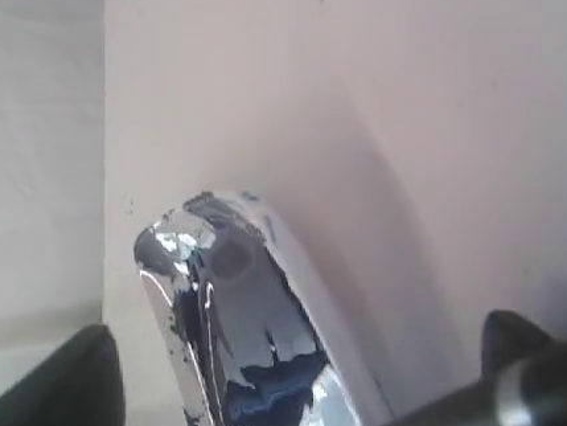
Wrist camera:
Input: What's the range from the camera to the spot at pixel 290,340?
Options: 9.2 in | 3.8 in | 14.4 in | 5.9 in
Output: 9.2 in
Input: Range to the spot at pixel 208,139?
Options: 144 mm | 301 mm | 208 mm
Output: 301 mm
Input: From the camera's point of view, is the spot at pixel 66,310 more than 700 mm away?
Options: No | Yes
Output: Yes
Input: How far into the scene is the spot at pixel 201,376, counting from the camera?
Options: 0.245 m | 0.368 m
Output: 0.368 m
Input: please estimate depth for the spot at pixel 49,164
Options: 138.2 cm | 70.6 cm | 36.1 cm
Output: 70.6 cm
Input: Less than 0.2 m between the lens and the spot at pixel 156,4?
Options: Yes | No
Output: No
